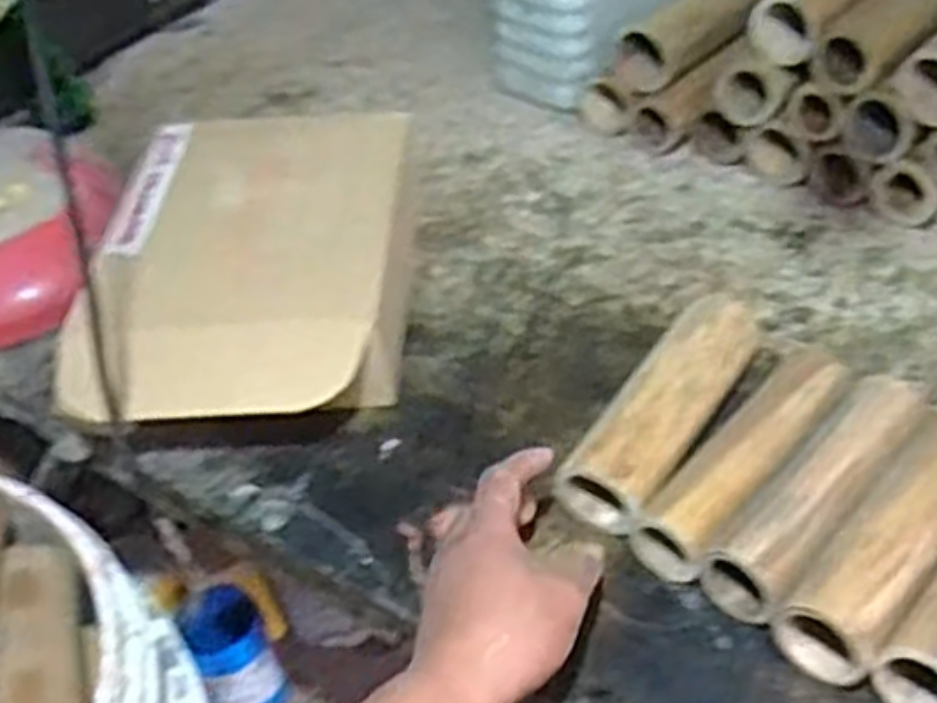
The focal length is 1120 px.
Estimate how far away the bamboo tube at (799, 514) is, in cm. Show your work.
Endpoints: (901, 380), (724, 613)
Real size ≈ 17.2 cm
Size in the image = √((901 - 724)² + (613 - 380)²) = 293 px
Distance = focal length · real size / size in the image = 1120 · 17.2 / 293 = 65.7 cm
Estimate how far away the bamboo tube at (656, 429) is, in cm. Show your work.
Endpoints: (746, 304), (577, 520)
Real size ≈ 17.4 cm
Size in the image = √((746 - 577)² + (520 - 304)²) = 274 px
Distance = focal length · real size / size in the image = 1120 · 17.4 / 274 = 71.1 cm
